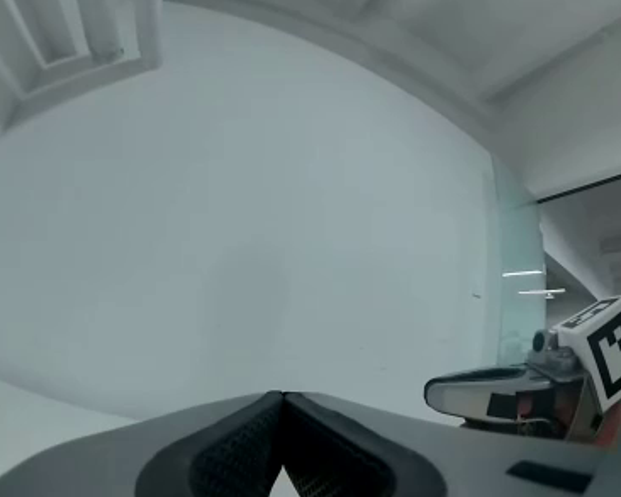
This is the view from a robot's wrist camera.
(1) If you measured straight from the surface at (124, 418) to the surface at (392, 173) with a ruler, what would you get?
A: 2.84 m
B: 1.44 m
Solution: B
(2) I need to know: is the surface at (124, 418) over 1 m from the camera?
A: Yes
B: No
Solution: B
(3) Who's closer to the camera, the surface at (392, 173) or the surface at (492, 216)?
A: the surface at (492, 216)
B: the surface at (392, 173)
Solution: B
(4) Which one is closer up, the surface at (453, 55) or the surface at (440, 233)?
A: the surface at (440, 233)
B: the surface at (453, 55)
Solution: A
(5) depth from camera for the surface at (229, 129)
A: 0.53 m
B: 0.92 m
Solution: B
